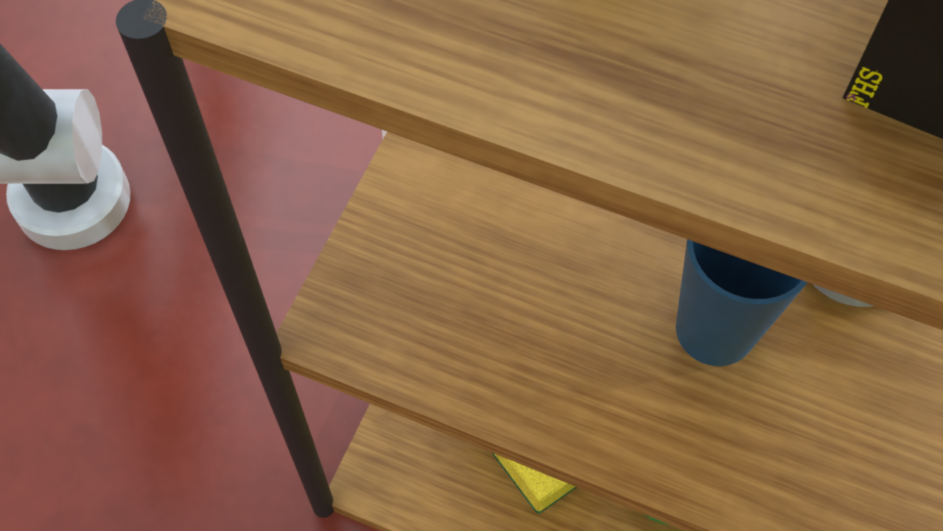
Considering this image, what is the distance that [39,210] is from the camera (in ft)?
3.595

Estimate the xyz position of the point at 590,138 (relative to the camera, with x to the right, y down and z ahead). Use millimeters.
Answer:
(42, -45, 416)

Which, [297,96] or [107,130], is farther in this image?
[107,130]

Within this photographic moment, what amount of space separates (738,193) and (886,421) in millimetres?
346

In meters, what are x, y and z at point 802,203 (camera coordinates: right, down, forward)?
(0.113, -0.021, 0.404)

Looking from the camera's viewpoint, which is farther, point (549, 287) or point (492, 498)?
point (492, 498)

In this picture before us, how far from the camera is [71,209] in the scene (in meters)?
1.095

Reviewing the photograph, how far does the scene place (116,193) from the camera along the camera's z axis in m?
1.106

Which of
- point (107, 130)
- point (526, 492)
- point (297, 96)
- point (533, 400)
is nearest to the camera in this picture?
point (297, 96)

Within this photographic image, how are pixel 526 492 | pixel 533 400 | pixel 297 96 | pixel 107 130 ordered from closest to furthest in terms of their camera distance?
pixel 297 96 < pixel 533 400 < pixel 526 492 < pixel 107 130

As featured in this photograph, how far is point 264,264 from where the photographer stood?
1110mm

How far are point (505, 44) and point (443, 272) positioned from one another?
0.317 m

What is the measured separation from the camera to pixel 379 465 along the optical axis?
1.000 m

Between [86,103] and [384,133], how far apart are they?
0.267m

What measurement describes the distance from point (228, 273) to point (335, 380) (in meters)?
0.128

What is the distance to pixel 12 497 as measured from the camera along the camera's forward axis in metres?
1.004

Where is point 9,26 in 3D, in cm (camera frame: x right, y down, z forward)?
(-48.6, -25.2, 124.2)

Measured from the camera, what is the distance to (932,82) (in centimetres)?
39.6

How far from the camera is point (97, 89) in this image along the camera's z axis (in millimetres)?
1204

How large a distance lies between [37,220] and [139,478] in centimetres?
26.5

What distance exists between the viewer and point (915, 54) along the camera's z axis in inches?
15.35

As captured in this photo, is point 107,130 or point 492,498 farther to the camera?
point 107,130

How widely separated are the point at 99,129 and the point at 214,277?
0.170 metres
